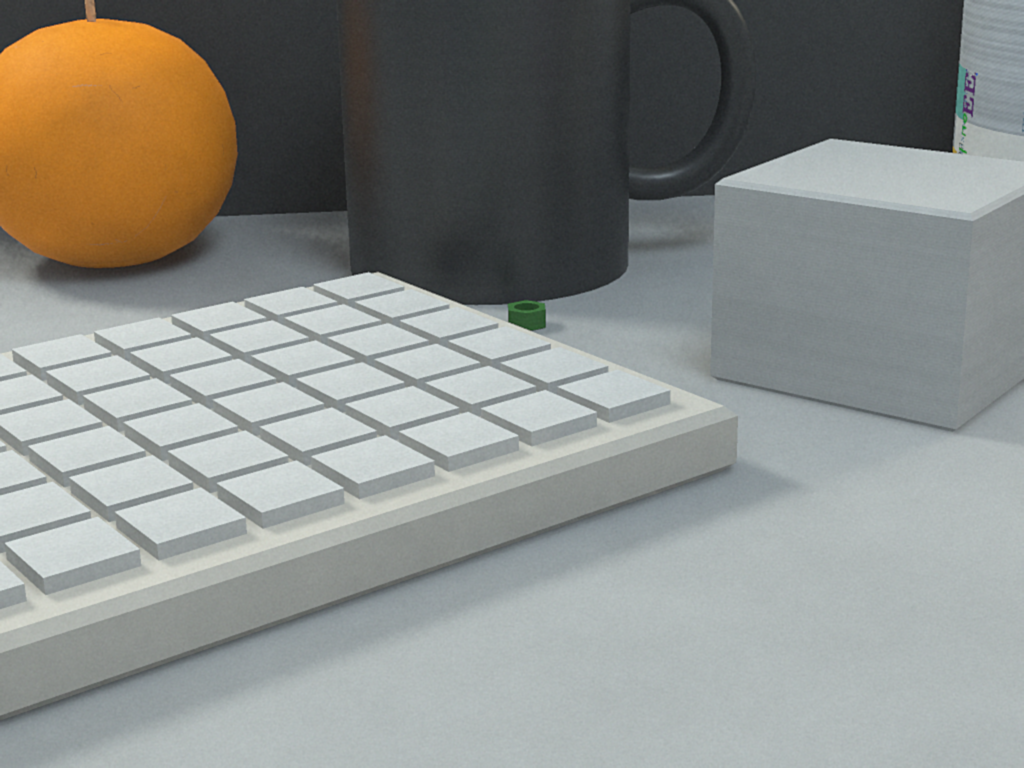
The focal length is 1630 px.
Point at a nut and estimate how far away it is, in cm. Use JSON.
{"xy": [527, 315], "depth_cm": 41.3}
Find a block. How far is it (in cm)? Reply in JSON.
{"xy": [872, 280], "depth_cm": 34.6}
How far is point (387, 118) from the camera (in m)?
0.429
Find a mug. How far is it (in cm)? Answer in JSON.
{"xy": [510, 140], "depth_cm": 42.3}
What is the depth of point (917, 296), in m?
0.341
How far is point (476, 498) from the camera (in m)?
0.288
